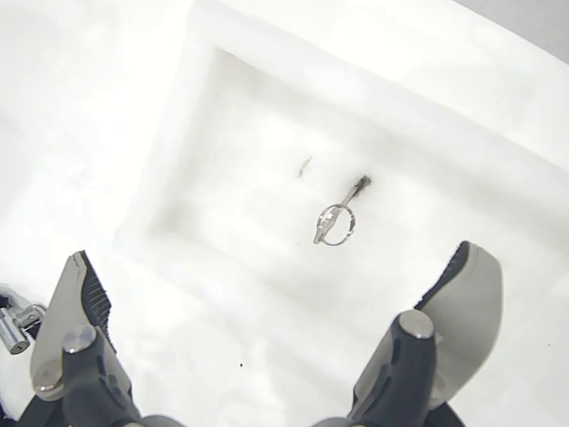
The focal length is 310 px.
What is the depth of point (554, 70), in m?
0.15
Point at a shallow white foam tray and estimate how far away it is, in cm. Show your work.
Position in the image: (268, 128)
Edges: (305, 359), (431, 102)
Apparent span = sqrt((431 - 305)^2 + (359 - 102)^2) = 286 px
True span ≈ 20.1 cm
Depth = focal length * true span / apparent span = 310 * 20.1 / 286 = 21.8 cm
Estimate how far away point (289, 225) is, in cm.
21.2
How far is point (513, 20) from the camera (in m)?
0.15
